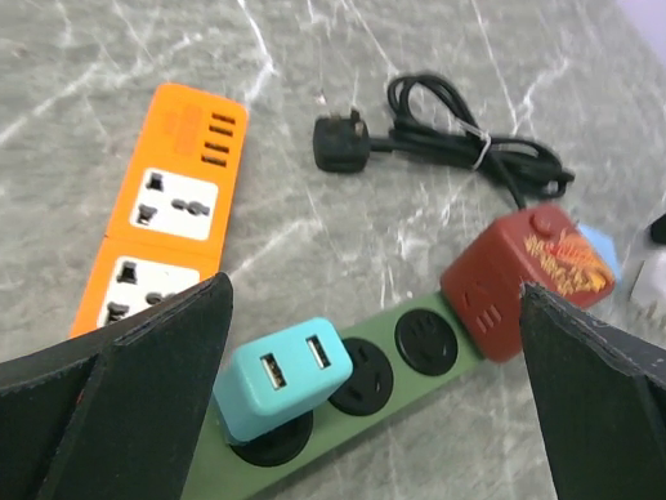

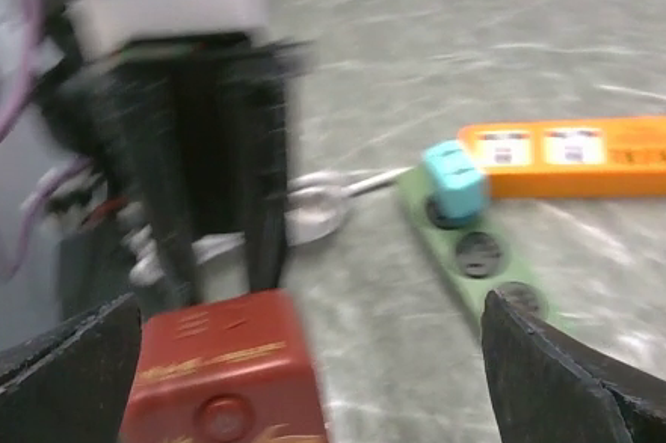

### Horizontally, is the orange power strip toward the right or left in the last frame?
Right.

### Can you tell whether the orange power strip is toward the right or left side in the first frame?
Left.

